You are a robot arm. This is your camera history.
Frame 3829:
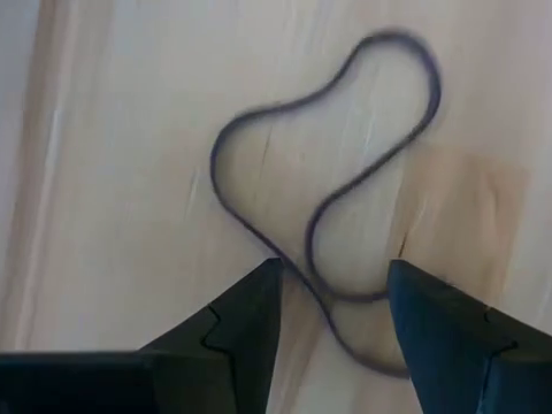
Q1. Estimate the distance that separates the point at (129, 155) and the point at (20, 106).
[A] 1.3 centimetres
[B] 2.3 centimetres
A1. [B]

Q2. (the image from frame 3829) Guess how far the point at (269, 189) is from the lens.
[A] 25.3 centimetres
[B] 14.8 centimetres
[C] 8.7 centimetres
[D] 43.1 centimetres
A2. [C]

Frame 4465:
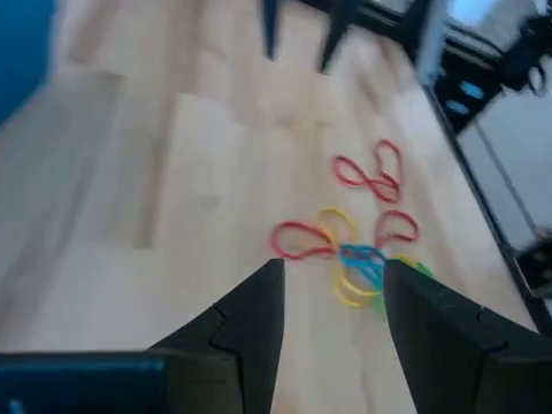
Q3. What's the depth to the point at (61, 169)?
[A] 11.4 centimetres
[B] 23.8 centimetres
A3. [B]

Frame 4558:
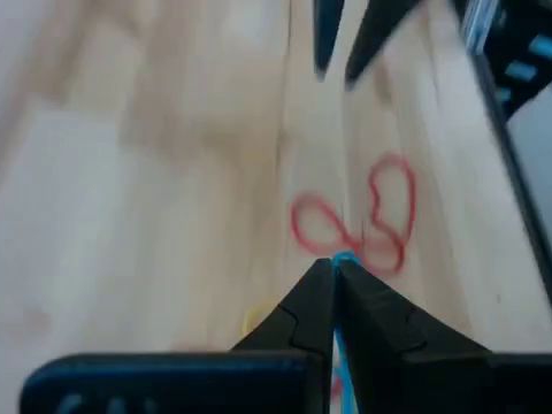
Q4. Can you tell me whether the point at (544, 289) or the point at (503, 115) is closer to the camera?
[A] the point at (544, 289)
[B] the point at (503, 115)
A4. [A]

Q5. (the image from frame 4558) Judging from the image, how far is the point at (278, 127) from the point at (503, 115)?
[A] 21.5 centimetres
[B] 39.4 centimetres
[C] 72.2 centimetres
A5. [A]

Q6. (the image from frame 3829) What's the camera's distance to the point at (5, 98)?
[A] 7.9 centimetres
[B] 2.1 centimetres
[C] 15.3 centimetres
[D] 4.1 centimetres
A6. [A]

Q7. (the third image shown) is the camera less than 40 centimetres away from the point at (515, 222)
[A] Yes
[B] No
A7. [A]

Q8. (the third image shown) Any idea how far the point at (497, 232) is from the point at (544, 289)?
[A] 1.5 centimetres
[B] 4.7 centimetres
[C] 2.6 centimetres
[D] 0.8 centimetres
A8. [B]

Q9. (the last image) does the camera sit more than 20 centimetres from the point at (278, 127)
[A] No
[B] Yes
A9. [B]

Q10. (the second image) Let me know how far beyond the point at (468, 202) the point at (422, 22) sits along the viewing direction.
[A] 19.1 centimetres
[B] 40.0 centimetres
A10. [A]

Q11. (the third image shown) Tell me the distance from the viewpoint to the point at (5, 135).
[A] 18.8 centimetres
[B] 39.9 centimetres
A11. [A]

